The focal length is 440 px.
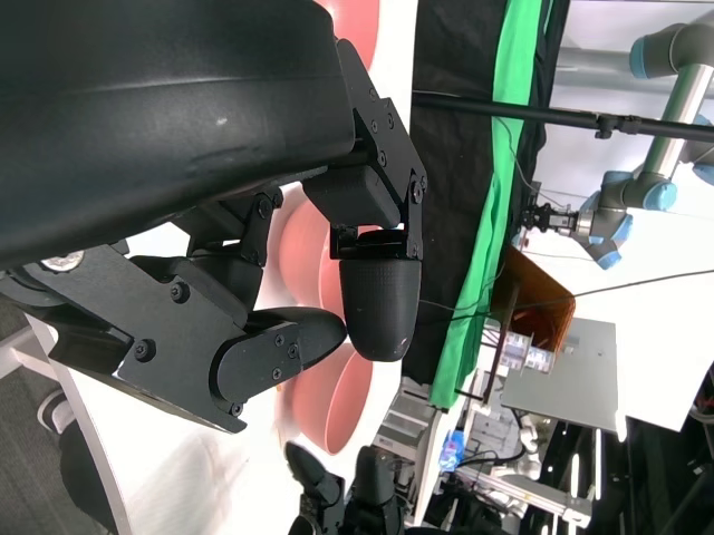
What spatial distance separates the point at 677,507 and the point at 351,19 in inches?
194.04

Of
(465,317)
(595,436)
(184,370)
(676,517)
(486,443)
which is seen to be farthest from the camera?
(486,443)

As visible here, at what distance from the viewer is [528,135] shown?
1.085 meters

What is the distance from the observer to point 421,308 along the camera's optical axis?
105.3 centimetres

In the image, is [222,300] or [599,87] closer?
[222,300]

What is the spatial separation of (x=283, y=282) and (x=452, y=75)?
1.903 ft

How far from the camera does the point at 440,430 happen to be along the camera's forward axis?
1312mm

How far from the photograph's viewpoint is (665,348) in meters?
1.996

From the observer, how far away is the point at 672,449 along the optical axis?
4185mm

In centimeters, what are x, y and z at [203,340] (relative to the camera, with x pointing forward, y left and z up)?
(9.3, 3.4, -1.5)

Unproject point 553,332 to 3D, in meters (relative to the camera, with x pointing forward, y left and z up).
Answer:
(1.108, -0.480, -0.164)

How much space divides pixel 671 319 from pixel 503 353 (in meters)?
1.318

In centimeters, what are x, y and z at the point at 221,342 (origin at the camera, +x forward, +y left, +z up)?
(9.8, 3.1, -1.7)

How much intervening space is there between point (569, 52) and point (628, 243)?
0.855 metres

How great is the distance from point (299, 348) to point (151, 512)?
261mm

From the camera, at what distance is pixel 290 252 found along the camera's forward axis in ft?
1.197

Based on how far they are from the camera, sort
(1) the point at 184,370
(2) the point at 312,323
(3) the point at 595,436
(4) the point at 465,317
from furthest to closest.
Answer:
(3) the point at 595,436, (4) the point at 465,317, (2) the point at 312,323, (1) the point at 184,370

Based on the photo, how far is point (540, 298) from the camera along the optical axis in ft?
3.812

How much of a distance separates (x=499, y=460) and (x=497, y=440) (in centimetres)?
317.5

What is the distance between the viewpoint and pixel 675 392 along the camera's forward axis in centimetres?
206.3

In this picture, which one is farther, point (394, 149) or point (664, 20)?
point (664, 20)

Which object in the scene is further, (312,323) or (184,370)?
(312,323)

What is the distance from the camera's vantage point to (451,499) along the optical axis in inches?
125.76
